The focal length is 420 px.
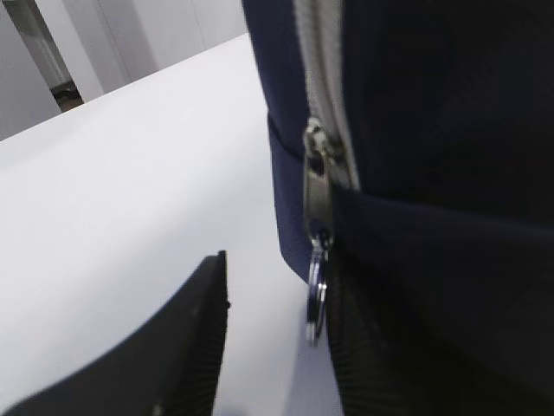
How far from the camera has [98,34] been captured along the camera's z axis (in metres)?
1.207

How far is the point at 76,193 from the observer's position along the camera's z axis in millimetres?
330

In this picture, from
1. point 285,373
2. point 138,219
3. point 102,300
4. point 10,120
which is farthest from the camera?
point 10,120

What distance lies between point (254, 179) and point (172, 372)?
8.81 inches

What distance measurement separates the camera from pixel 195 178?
30.9 cm

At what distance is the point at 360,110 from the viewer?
0.079 meters

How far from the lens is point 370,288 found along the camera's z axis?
95mm

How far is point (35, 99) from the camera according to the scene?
1.193m

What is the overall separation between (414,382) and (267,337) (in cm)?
12.6

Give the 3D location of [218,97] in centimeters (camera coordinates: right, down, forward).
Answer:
(-6.2, -9.6, 43.3)

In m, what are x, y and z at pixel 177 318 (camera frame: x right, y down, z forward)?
(-0.020, 0.025, 0.084)

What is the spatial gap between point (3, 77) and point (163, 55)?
43.3cm

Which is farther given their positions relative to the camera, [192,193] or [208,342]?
[192,193]

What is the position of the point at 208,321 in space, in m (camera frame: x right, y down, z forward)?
(-0.015, 0.028, 0.093)

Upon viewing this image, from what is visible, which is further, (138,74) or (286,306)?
(138,74)

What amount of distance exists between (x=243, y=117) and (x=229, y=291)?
8.08 inches

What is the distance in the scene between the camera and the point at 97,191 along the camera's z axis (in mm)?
326

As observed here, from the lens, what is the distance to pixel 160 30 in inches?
39.24

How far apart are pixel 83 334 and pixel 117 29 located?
110.0cm

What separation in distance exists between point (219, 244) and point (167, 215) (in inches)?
2.20

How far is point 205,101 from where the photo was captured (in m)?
0.432

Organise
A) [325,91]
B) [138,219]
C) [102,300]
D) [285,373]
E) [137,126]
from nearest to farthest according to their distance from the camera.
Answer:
1. [325,91]
2. [285,373]
3. [102,300]
4. [138,219]
5. [137,126]

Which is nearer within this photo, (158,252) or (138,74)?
(158,252)
